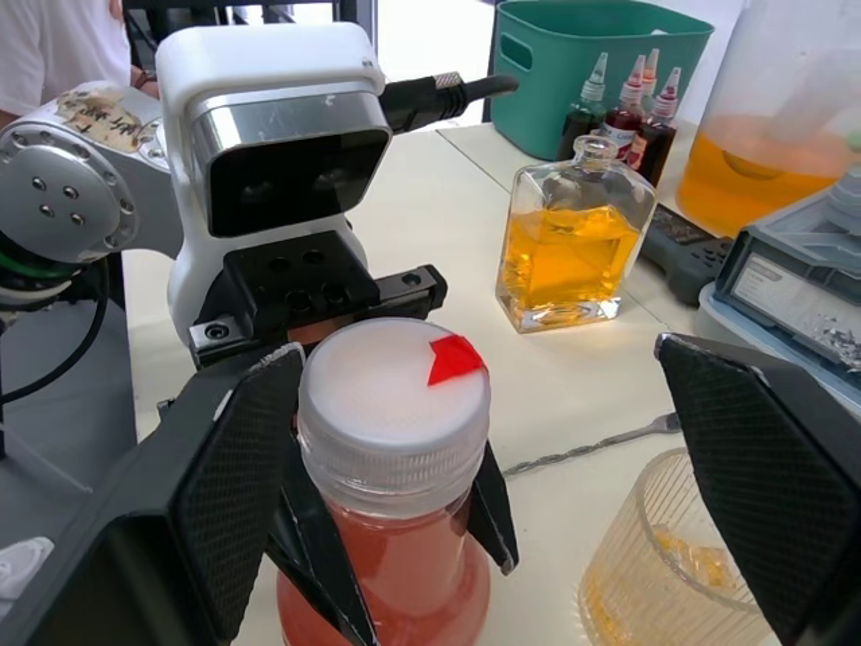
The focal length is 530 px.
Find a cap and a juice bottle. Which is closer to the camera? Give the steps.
Cap: pixel (593, 88), depth ≈ 53.2 cm
Juice bottle: pixel (393, 443), depth ≈ 9.1 cm
Compare the depths: 9.1 < 53.2
Closer to the camera: juice bottle
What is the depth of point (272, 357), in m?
0.09
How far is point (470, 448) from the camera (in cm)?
9.9
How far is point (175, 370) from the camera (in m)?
0.35
